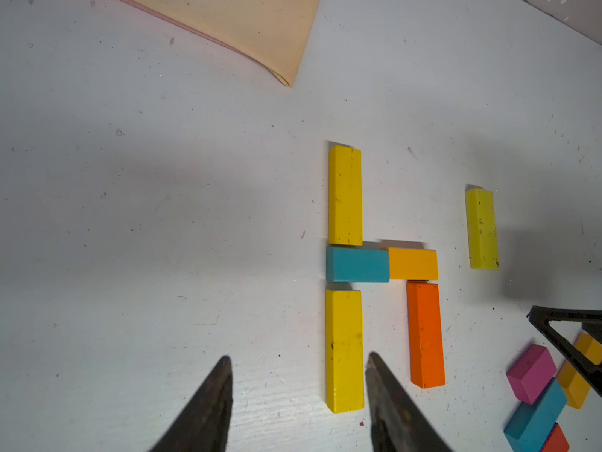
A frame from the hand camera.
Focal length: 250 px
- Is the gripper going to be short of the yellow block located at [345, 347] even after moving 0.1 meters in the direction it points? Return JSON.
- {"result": false}
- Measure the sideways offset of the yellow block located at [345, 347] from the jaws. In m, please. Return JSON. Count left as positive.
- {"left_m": -0.041}
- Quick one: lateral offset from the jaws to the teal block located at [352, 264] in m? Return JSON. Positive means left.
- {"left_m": -0.051}
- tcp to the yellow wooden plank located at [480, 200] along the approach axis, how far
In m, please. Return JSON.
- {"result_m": 0.216}
